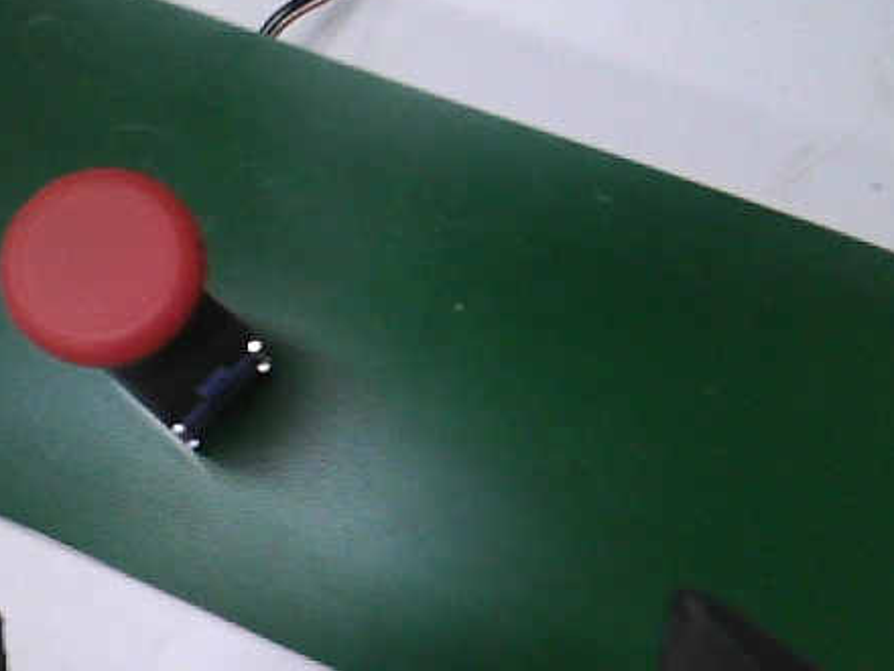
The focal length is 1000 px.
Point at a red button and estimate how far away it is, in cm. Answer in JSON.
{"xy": [100, 255], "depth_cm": 16.9}
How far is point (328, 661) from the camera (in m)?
0.23
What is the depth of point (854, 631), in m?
0.23
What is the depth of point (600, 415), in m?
0.24
